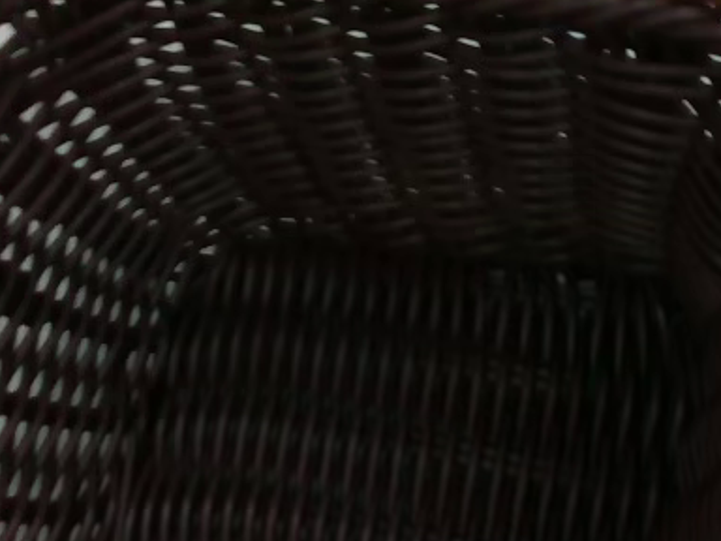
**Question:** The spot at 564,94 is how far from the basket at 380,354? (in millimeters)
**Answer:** 115 mm

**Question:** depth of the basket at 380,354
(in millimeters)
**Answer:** 356 mm

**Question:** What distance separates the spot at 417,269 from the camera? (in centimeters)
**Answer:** 36.1 cm

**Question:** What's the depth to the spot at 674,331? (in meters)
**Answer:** 0.331 m

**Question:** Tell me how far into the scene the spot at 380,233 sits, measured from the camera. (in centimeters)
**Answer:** 35.8 cm

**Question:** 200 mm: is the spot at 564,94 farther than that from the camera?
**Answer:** Yes

